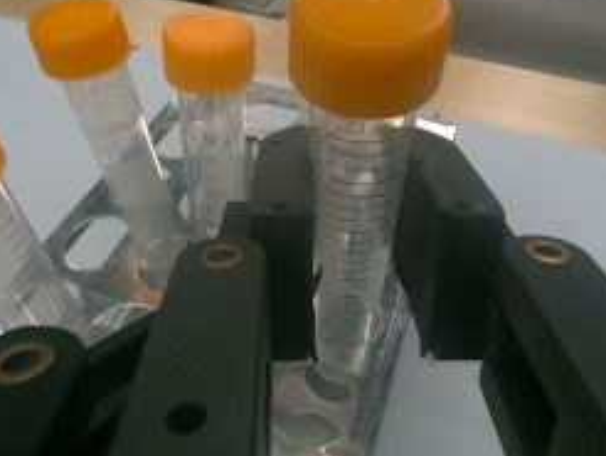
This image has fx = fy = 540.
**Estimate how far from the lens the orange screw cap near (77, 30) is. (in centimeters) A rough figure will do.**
12 cm

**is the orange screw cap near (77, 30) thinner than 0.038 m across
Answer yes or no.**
yes

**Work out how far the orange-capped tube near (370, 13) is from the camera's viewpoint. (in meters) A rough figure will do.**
0.06 m

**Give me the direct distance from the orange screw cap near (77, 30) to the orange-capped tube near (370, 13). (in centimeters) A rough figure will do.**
8 cm

